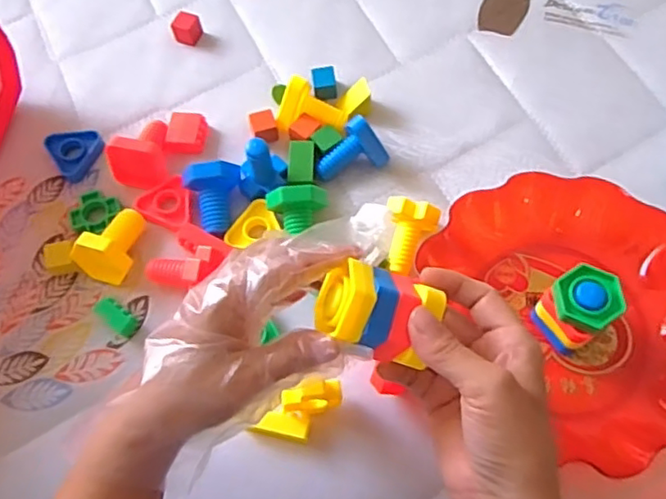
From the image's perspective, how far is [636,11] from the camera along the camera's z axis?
561 millimetres

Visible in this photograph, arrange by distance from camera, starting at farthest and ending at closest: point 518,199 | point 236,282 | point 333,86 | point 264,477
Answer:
1. point 333,86
2. point 518,199
3. point 264,477
4. point 236,282

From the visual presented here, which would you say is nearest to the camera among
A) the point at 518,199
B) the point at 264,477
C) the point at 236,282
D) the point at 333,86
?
the point at 236,282

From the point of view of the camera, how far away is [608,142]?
50.9 centimetres

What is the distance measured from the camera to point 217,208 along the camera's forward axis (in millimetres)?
473

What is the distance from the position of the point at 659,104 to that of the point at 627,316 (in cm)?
19.5

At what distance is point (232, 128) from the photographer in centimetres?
53.5

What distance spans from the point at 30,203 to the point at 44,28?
189 mm

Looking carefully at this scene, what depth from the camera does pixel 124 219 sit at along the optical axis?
47.7 cm

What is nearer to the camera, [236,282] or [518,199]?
[236,282]

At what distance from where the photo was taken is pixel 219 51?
562 mm

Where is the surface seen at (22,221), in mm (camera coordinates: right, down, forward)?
(-249, -23, 492)

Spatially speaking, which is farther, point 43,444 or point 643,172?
point 643,172

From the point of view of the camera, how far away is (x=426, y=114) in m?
0.527

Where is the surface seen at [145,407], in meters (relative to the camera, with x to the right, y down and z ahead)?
(-0.086, 0.073, 0.282)

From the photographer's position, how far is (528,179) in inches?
18.07

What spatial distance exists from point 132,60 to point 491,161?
33.4cm

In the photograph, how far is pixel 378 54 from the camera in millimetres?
551

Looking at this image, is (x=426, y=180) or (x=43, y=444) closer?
(x=43, y=444)

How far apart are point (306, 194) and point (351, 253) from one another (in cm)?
15.4

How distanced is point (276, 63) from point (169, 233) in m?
0.188

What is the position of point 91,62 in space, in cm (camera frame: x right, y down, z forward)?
(-22.2, -17.2, 56.2)

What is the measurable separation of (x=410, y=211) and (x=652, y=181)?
207mm
